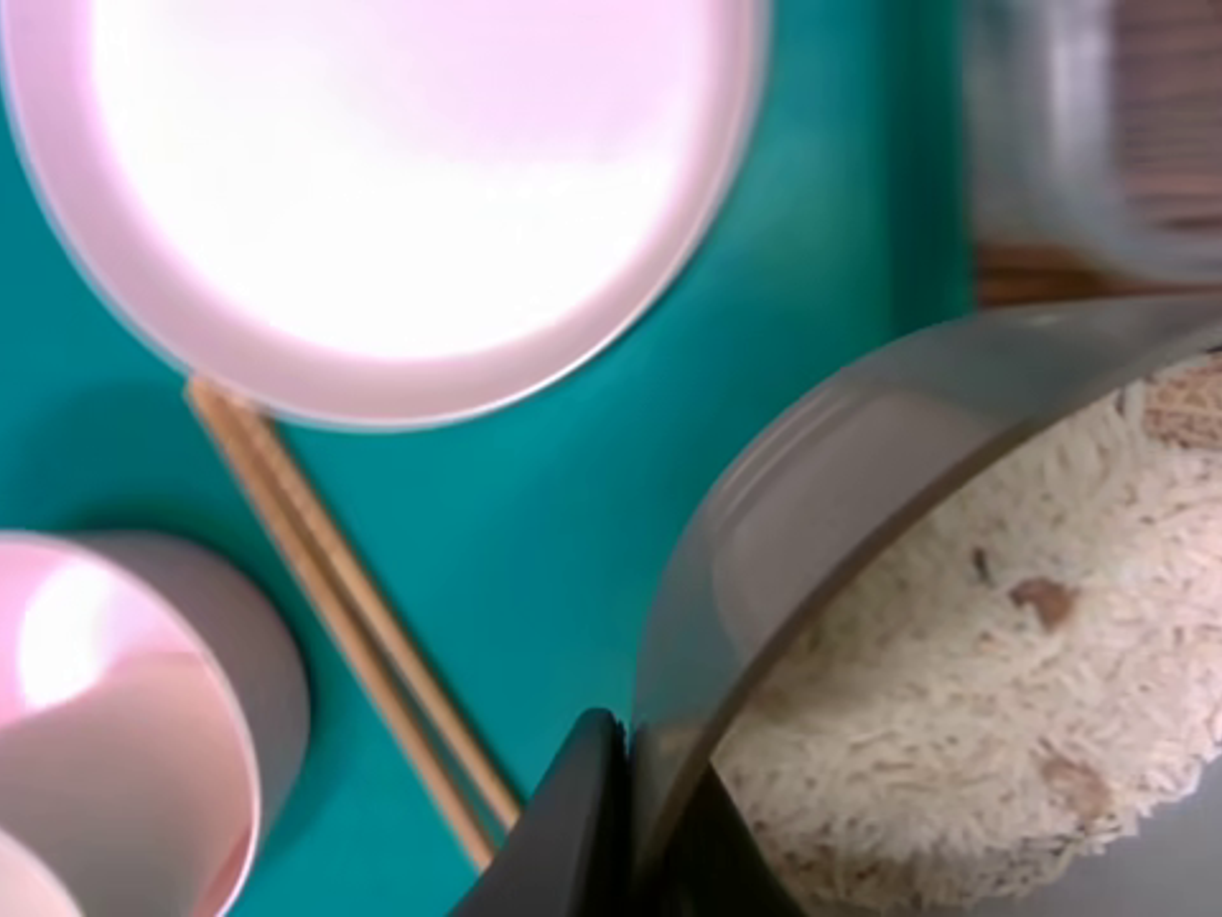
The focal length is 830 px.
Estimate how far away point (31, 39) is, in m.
0.207
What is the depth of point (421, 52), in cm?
20.9
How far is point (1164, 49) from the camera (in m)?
0.192
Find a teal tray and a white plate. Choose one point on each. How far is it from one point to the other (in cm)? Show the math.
Teal tray: pixel (515, 510), depth ≈ 23.0 cm
White plate: pixel (378, 192), depth ≈ 21.6 cm
Difference across the image ≈ 9.1 cm
Depth difference = 23.0 - 21.6 = 1.4 cm
Straight-line distance = √(difference across the image² + depth difference²) = √(9.1² + 1.4²) = 9.2 cm
